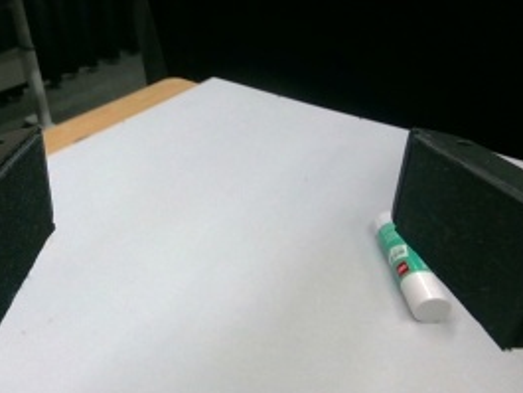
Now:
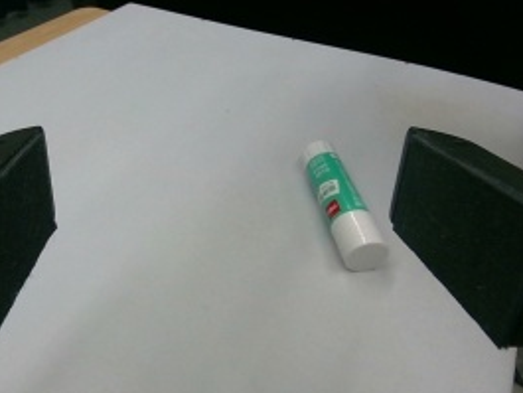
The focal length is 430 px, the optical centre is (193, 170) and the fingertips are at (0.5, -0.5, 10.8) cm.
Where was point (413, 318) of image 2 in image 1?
[472, 364]
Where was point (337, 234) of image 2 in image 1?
[406, 290]
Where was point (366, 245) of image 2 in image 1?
[431, 300]
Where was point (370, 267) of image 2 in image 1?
[434, 319]
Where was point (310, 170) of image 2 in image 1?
[382, 235]
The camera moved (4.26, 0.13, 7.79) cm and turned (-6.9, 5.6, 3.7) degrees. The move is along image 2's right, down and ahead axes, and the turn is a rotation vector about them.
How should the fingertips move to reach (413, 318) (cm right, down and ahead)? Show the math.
Match in image 1: (472, 364)
Lens distortion: small
Corrected for the turn = (472, 364) rotated by (6.9, -5.6, -3.7) degrees = (415, 281)
Shift in y = 281 − 318 = -37 px
Pixels from centre = 281 − 170 = 111 px
Depth = (focal length × move down − pixels from centre × move ahead) ÷ shift = (430 × 0.13 − 111 × 7.79) ÷ (-37) = (55.9 − 864.69) ÷ (-37) = -808.79 ÷ (-37) = 21.9 cm
Right of the camera = (x − centre x) × depth ÷ focal length = (413 − 193) × 21.9 ÷ 430 = 11.2 cm
Down from the camera = (y − centre y) × depth ÷ focal length = (318 − 170) × 21.9 ÷ 430 = 7.5 cm
From the fingertips = (right, down, depth) − fingertips = (11.2, 7.5, 21.9) − (0.5, -0.5, 10.8) = (10.7, 8.0, 11.1) cm
If I closed now, would that point be between the fingertips? no
